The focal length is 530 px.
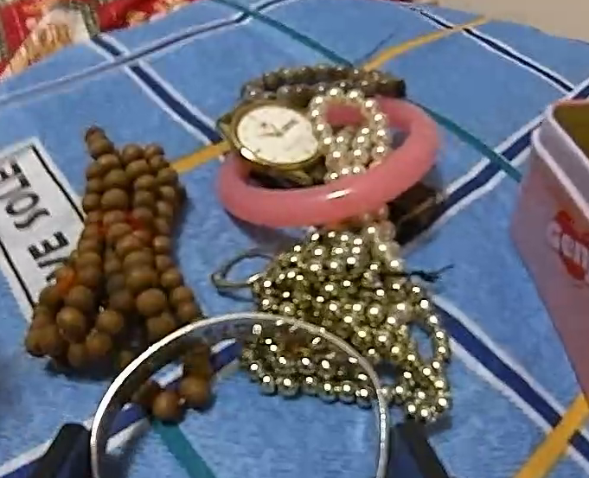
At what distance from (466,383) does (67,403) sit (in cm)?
10.5

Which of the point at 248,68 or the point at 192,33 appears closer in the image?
the point at 248,68

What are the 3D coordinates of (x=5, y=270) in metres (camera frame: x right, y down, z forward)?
(-0.093, 0.009, 0.154)

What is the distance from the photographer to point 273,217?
6.17 inches

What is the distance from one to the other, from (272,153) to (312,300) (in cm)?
6.1

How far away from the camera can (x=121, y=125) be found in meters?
0.21

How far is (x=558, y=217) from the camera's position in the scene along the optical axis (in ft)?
0.46

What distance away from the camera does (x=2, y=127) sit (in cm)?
19.5

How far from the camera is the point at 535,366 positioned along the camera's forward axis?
135mm

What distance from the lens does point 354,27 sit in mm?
259

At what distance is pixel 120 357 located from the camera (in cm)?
13.0

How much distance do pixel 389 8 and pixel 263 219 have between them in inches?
7.25

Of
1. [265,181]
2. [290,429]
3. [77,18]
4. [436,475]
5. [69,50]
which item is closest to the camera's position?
[436,475]

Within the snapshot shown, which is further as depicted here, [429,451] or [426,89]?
[426,89]

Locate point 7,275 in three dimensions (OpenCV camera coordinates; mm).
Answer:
(-92, 10, 153)

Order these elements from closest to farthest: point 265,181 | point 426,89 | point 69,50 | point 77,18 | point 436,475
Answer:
point 436,475
point 265,181
point 426,89
point 69,50
point 77,18

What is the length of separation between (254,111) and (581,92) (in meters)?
0.16

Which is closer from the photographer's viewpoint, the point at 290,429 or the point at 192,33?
the point at 290,429

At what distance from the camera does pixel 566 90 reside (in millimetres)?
229

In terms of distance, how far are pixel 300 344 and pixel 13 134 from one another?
15.0cm

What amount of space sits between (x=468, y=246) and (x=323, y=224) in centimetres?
5.1

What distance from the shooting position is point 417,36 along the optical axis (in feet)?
0.84

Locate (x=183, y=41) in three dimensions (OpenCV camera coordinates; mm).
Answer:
(-53, -100, 249)
